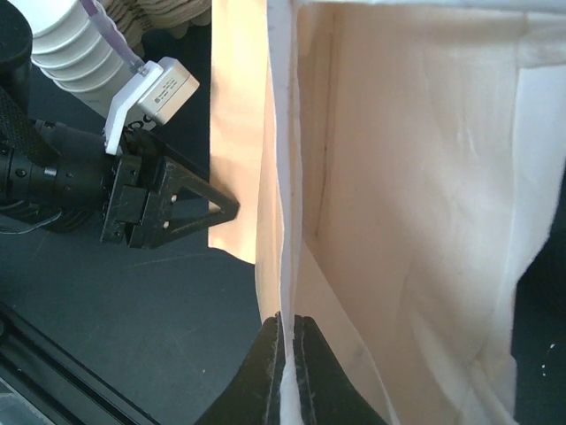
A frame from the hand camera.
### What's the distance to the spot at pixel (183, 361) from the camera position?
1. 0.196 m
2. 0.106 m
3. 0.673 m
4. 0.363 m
4. 0.363 m

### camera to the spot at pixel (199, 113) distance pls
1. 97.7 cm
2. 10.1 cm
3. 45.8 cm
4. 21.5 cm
3. 45.8 cm

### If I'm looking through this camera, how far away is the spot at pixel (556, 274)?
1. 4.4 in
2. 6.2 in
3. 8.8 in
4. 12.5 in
4. 12.5 in

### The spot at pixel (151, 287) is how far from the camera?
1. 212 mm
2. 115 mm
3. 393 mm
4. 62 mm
3. 393 mm

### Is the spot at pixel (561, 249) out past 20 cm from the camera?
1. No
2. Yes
2. Yes

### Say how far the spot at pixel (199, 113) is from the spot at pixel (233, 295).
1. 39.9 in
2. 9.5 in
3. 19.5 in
2. 9.5 in

